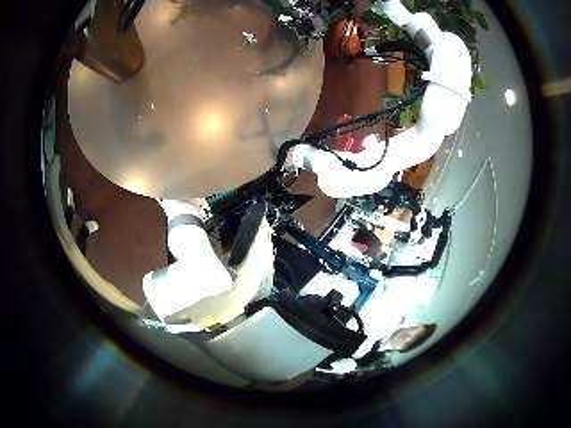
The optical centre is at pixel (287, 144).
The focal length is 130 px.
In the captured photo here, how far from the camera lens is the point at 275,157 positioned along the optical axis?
45.6 cm

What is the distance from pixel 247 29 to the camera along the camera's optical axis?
0.298m

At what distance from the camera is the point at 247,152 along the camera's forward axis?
0.383m

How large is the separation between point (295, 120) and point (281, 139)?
9.3 cm

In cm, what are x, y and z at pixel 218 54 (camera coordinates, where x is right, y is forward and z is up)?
(-17.2, 27.2, 22.5)

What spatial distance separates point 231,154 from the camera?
1.151 ft

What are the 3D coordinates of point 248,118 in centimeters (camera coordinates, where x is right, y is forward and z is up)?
(-10.9, 36.7, 7.3)

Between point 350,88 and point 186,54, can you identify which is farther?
point 350,88

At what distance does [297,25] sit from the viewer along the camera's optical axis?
0.302 m

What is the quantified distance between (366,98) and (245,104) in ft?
11.466

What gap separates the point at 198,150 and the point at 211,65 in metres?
0.211

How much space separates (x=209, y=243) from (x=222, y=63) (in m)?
0.418

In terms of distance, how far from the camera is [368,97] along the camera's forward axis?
3.050m

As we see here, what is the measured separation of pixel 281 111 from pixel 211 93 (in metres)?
0.221

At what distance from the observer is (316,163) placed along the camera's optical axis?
44.2cm

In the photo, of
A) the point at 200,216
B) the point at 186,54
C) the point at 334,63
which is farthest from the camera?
the point at 334,63

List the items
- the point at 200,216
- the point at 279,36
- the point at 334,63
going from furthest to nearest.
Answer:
the point at 334,63
the point at 279,36
the point at 200,216

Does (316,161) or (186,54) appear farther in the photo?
(316,161)

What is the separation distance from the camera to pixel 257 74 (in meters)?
0.355

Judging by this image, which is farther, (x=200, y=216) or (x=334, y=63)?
(x=334, y=63)

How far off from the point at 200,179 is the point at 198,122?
0.475ft

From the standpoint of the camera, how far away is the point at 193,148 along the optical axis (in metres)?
0.283

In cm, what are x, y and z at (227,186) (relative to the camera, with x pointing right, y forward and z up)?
(-17.3, 35.9, -12.0)
